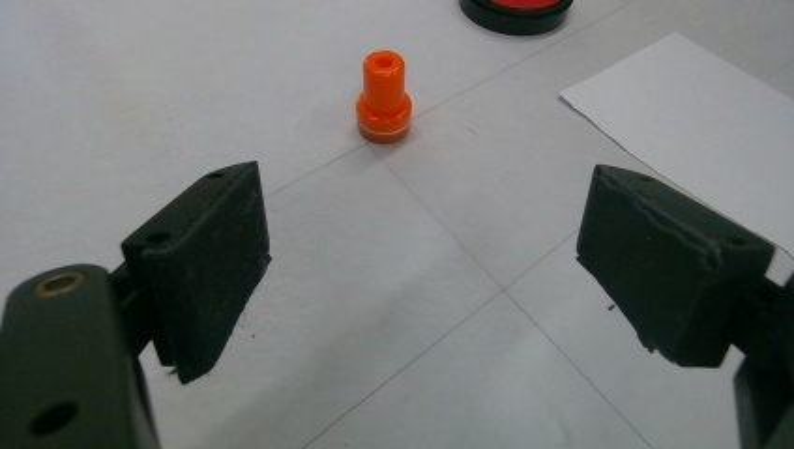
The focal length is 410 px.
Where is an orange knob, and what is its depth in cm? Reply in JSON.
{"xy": [384, 100], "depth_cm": 17.6}
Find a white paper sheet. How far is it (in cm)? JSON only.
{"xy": [693, 116], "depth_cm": 20.7}
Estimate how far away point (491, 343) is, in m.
0.144
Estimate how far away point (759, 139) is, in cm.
20.0
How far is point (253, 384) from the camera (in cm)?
13.3
